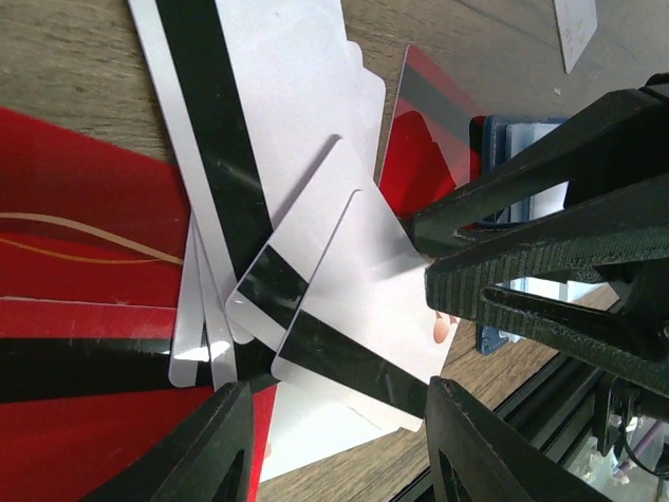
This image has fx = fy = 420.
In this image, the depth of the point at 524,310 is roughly 114 millimeters.
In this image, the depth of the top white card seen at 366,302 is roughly 125 millimeters.
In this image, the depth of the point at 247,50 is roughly 90 millimeters.
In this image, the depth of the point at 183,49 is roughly 80 millimeters.
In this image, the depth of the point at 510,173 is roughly 123 millimeters.
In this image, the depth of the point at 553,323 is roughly 113 millimeters.
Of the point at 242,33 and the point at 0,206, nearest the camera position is the point at 0,206.
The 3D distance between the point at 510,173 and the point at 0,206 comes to 121 millimeters.
